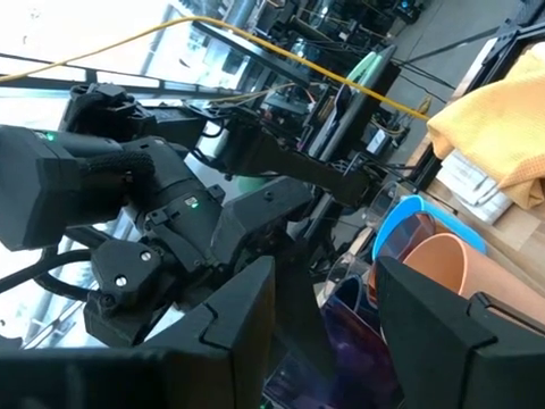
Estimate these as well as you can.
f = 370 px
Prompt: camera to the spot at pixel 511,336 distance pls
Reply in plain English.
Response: Looks like 5.9 cm.

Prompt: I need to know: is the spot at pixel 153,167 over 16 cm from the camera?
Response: yep

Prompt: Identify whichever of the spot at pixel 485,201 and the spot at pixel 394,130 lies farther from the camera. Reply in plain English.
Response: The spot at pixel 394,130 is more distant.

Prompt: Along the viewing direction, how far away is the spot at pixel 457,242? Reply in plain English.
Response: It's about 20.2 cm away.

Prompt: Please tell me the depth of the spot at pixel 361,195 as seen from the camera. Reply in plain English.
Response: Depth: 70.6 cm.

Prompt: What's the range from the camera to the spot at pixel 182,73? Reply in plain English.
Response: It's roughly 414.2 cm from the lens.

